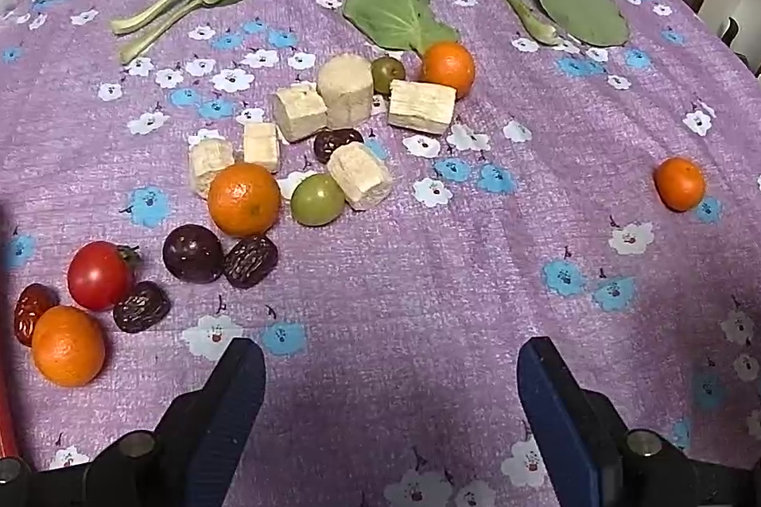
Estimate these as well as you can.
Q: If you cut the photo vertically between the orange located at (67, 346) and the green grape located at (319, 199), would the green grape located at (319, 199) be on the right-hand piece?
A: Yes
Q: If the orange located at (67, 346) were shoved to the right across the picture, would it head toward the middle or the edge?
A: The middle
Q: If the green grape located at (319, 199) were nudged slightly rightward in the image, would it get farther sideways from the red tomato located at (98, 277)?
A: Yes
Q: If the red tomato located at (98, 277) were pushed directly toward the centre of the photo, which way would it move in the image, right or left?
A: Right
